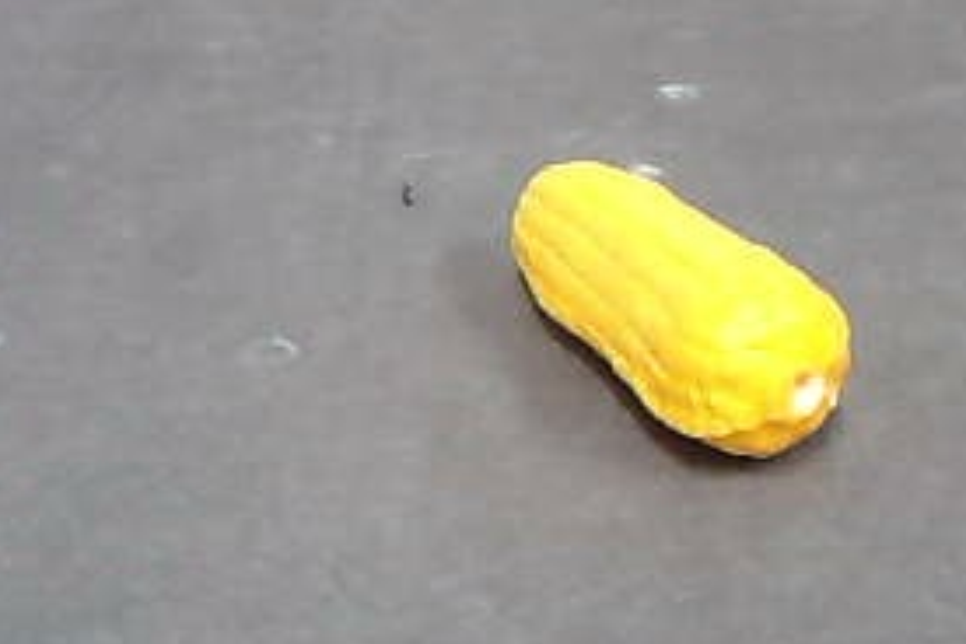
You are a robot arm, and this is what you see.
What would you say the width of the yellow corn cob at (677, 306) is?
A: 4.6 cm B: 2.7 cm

A

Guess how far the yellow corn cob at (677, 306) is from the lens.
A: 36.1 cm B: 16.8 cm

A

